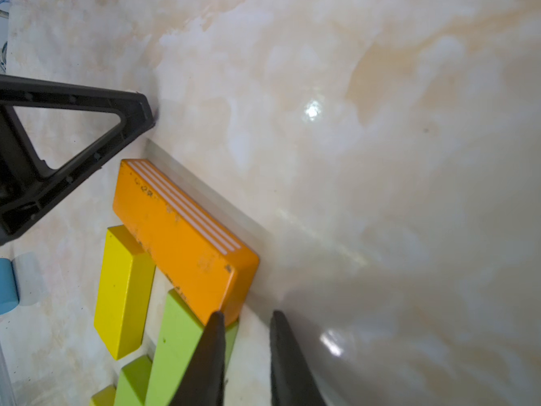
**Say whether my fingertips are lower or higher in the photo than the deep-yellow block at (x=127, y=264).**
lower

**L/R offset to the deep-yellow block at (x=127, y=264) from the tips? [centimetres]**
6.3 cm to the left

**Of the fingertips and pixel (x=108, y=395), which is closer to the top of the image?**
the fingertips

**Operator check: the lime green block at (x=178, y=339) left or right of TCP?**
left

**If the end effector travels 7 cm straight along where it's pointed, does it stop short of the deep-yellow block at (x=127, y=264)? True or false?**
false

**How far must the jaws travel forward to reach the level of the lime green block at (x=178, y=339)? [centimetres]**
0.7 cm

